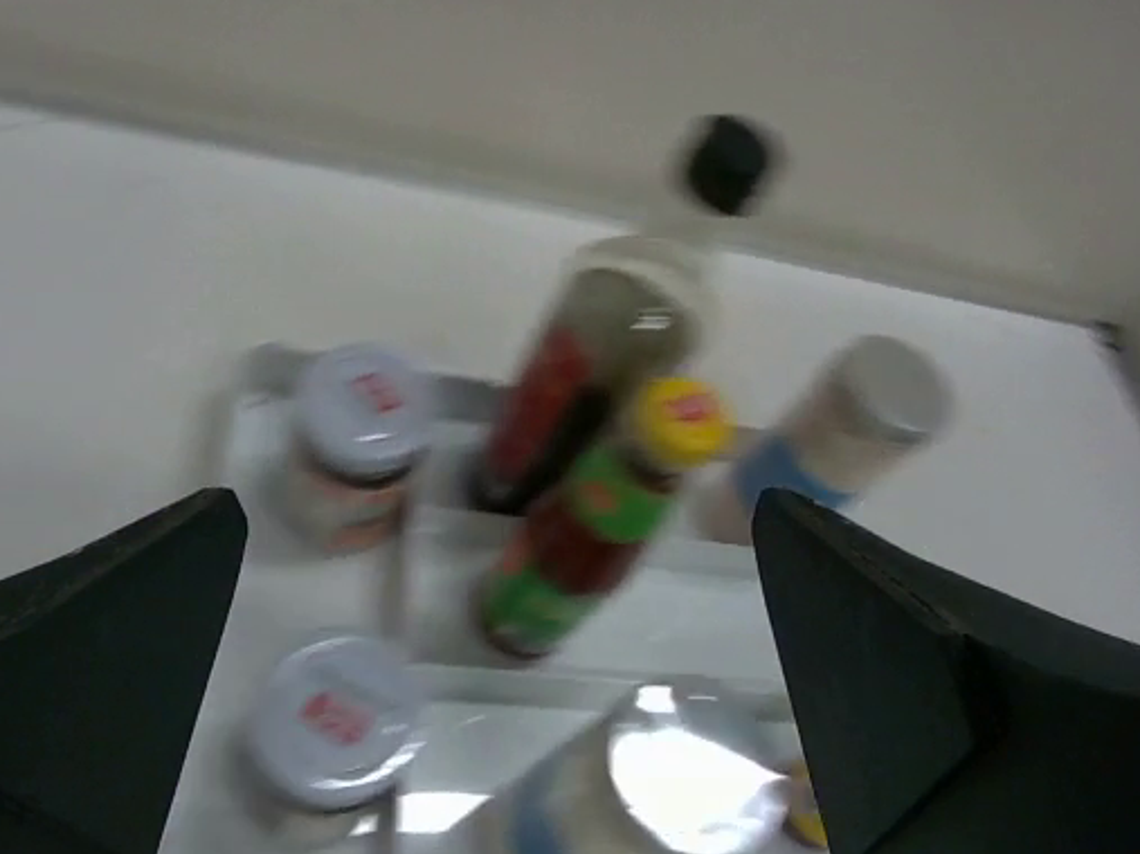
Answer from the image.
closer: the silver-lidded jar near <666, 792> or the yellow-capped bottle near <581, 535>: The silver-lidded jar
grip width for the yellow-capped bottle near <581, 535>: 41 mm
the tall bottle near <632, 315> observed depth: 348 mm
direct distance the yellow-capped bottle near <581, 535>–the tall bottle near <632, 315>: 90 mm
